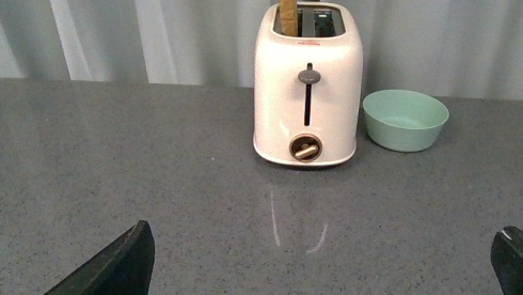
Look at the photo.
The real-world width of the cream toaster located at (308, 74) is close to 0.125 m.
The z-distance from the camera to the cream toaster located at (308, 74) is 0.463 m.
